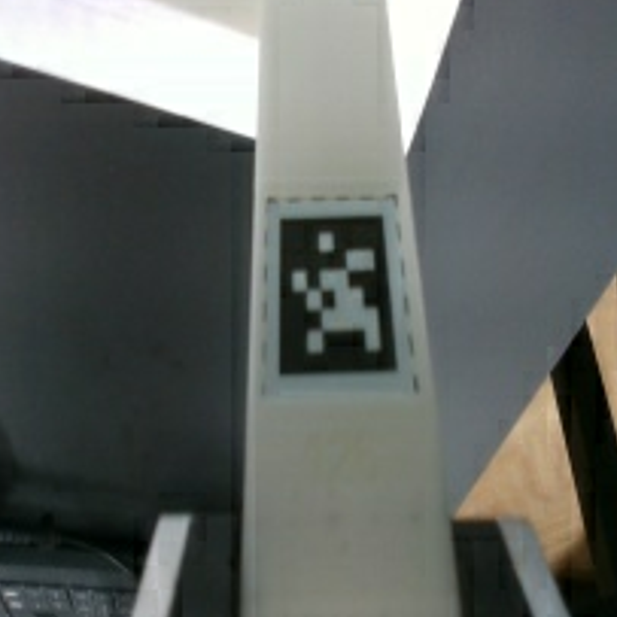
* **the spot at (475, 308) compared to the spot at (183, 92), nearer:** The spot at (183, 92)
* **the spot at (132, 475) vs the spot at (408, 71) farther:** The spot at (132, 475)
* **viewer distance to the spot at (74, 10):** 165 mm
